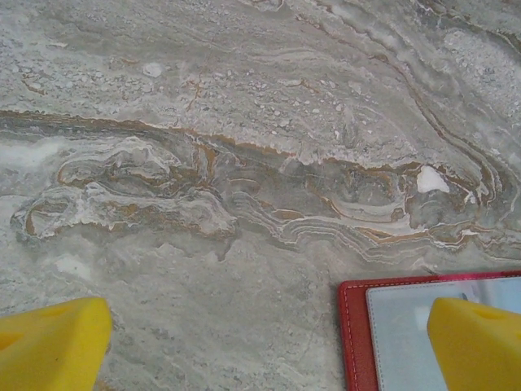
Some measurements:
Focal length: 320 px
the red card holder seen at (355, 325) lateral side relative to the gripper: right
